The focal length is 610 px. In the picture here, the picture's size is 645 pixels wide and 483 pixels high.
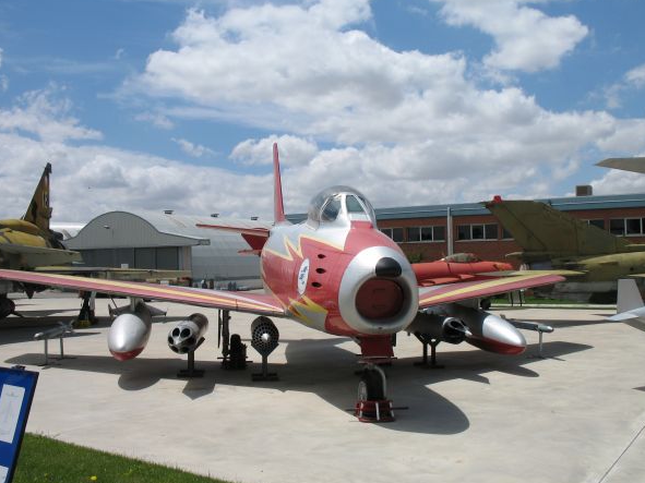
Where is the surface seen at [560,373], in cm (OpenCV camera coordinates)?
(436, 242, 1109)

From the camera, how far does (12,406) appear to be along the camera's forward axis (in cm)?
379

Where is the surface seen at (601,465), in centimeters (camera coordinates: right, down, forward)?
(276, 221, 597)

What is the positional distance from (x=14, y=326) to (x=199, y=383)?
13.2 m

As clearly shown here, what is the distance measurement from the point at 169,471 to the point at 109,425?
2.44m

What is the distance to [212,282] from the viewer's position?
40842mm

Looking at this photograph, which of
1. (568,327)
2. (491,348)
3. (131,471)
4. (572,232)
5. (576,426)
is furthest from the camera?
(572,232)

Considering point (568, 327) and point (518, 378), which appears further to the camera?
point (568, 327)

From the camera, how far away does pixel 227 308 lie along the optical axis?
422 inches

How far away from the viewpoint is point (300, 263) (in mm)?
9381

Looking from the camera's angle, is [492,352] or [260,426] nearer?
[260,426]

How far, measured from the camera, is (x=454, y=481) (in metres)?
5.56

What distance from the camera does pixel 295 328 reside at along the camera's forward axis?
20.2 meters

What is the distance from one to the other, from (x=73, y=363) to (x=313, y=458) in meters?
8.36

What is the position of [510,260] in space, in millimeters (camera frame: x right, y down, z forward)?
(12259, 1216, 39583)

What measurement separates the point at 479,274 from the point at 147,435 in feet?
61.4

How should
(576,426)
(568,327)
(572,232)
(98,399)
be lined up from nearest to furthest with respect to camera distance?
1. (576,426)
2. (98,399)
3. (568,327)
4. (572,232)

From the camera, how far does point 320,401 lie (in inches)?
355

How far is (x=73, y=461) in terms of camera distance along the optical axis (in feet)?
19.5

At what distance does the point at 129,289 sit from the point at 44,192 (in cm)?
1320

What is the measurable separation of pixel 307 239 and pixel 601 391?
5.18 m

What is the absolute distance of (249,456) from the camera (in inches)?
252

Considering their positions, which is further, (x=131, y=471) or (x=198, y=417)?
(x=198, y=417)
